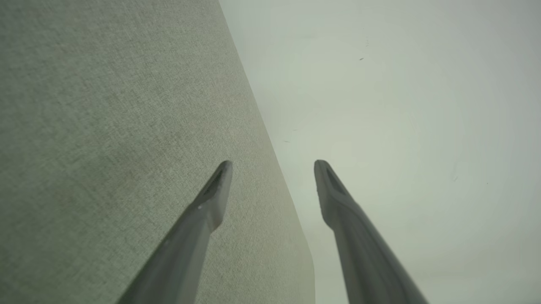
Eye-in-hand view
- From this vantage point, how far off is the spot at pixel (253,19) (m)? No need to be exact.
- 0.48 meters
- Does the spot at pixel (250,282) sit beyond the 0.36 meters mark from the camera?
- no
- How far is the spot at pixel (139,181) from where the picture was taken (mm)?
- 137 millimeters
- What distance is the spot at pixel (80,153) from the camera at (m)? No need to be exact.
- 0.11 meters
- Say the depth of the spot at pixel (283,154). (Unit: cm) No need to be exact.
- 68 centimeters
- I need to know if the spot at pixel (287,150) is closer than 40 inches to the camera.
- yes
